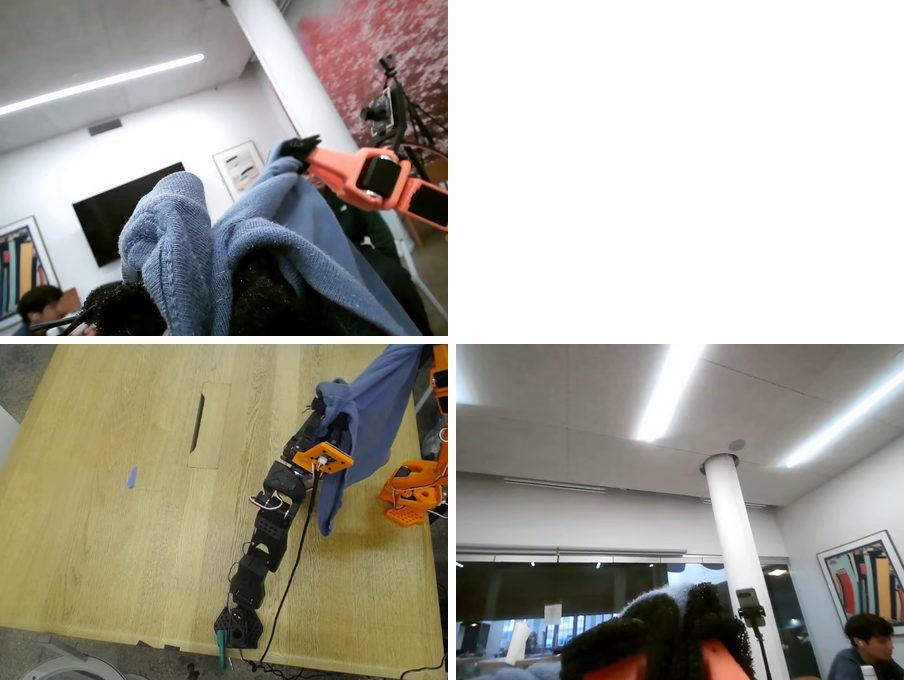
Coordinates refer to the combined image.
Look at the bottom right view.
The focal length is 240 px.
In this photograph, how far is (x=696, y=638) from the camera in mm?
88

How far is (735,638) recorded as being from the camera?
9.3 cm

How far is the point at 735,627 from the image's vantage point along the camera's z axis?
0.307 ft

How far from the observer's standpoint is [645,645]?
83mm
